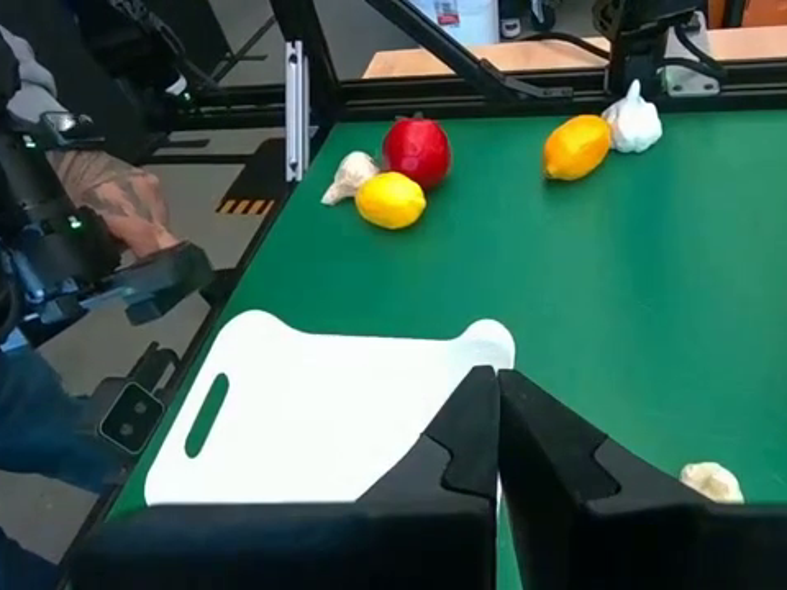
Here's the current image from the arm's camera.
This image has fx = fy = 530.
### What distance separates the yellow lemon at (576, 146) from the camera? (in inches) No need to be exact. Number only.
19

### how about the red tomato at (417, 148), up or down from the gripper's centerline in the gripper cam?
up

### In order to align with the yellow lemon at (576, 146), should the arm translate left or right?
right

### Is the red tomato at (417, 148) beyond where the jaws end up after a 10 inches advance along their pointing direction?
Yes.

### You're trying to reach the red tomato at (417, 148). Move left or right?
left

